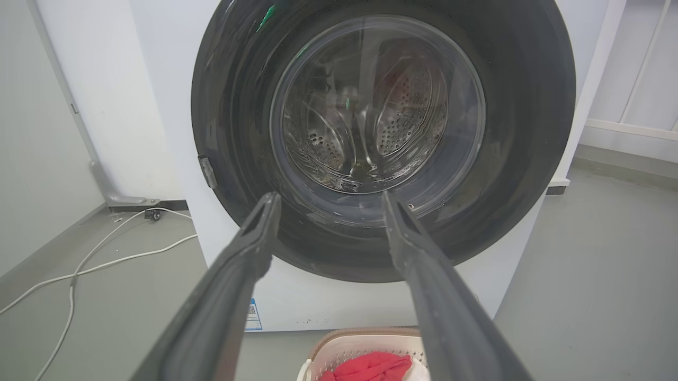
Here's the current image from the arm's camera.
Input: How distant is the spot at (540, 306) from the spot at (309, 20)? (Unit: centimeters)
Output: ~84 cm
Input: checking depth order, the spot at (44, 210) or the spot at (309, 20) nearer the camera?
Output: The spot at (309, 20)
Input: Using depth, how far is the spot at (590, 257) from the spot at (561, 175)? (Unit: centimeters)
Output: ~43 cm
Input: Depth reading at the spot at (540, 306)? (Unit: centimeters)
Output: ~65 cm
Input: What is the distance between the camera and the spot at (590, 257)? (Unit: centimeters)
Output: ~79 cm
